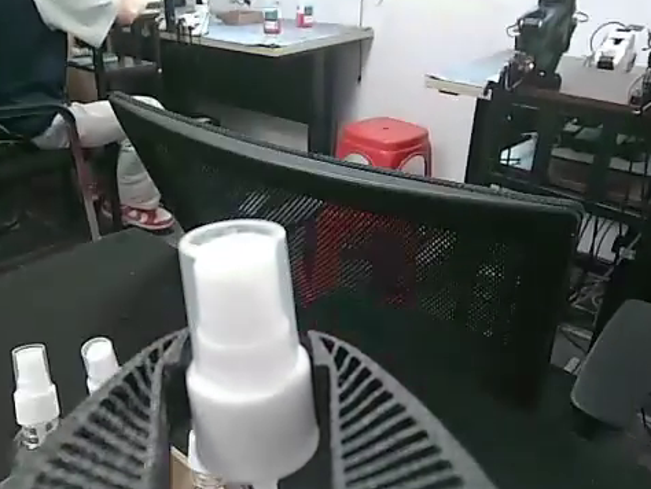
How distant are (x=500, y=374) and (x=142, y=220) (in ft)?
5.921

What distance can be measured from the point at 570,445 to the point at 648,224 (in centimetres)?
91.7

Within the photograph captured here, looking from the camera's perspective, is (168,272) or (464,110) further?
(464,110)

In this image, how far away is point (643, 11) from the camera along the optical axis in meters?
1.727

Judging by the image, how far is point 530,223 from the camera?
1.465 ft

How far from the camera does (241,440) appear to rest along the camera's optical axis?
0.117 meters

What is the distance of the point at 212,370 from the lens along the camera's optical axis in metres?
0.114

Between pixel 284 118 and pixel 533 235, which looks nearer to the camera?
pixel 533 235

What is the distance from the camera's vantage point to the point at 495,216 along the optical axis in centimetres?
45.3

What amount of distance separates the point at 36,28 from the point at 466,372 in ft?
5.741

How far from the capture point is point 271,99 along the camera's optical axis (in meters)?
2.389

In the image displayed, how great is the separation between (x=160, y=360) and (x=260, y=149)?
42.5 centimetres

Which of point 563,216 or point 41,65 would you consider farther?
point 41,65

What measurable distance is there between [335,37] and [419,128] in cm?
43.9

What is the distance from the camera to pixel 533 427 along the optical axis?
0.524m

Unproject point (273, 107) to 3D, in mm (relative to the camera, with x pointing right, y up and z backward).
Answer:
(-200, 530, -2398)

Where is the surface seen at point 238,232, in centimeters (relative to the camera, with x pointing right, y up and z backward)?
(-1.7, 0.2, -11.8)

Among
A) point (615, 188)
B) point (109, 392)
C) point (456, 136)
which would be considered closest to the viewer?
point (109, 392)

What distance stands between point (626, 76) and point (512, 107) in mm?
269

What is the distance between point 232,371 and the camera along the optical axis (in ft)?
0.372

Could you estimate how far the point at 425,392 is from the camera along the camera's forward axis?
21.87 inches

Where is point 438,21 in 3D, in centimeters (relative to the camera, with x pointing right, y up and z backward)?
(37.8, 74.7, -211.0)

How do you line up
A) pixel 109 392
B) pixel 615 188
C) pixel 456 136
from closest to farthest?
pixel 109 392, pixel 615 188, pixel 456 136
